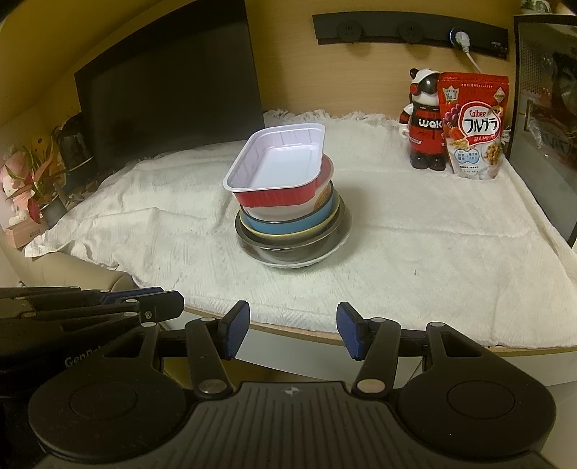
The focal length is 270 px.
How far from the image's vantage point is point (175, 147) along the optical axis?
2.271ft

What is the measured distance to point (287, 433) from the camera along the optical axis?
43mm

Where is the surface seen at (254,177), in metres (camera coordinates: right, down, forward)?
(-0.050, -0.094, 0.370)

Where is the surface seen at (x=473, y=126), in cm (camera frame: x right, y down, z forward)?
(41.6, -26.6, 46.1)

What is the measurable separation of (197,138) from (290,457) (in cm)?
75.0

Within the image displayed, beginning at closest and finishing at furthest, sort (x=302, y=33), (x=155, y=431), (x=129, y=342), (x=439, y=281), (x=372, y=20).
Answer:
(x=155, y=431) < (x=129, y=342) < (x=439, y=281) < (x=372, y=20) < (x=302, y=33)

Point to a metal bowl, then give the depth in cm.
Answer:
(288,249), 34.9 cm

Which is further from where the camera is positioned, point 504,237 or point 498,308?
point 504,237

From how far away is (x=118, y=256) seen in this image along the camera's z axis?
1.578 feet

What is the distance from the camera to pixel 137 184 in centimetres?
65.9

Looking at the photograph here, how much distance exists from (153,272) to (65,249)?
0.384 meters

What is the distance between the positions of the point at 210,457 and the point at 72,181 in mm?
1096

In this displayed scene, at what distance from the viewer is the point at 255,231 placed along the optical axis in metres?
0.359

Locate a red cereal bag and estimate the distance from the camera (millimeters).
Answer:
(472, 126), 461 millimeters

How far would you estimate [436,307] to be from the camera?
1.000 feet

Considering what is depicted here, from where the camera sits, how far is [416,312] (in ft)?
1.005

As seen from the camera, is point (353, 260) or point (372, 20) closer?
point (353, 260)

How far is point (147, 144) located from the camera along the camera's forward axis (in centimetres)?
69.7

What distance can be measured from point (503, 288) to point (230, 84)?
691mm

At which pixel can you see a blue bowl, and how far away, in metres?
(288, 225), 0.344 metres
